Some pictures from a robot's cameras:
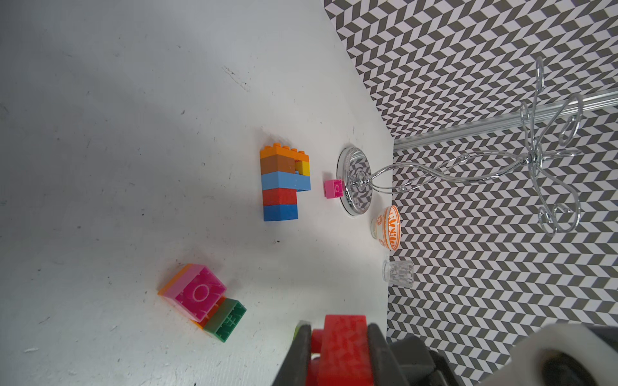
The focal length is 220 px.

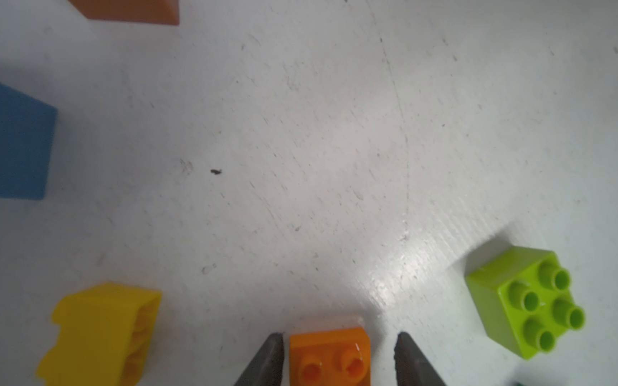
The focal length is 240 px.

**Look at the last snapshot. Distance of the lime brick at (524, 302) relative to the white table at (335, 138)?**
3.9 in

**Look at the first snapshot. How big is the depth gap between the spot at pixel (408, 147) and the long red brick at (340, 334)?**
30.2 in

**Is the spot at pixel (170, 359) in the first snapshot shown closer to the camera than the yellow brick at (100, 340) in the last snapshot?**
no

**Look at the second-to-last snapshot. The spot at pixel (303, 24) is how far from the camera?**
15.8 in

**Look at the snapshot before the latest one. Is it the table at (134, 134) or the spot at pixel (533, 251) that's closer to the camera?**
the table at (134, 134)

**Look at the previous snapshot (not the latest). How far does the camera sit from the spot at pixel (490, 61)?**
21.0 in

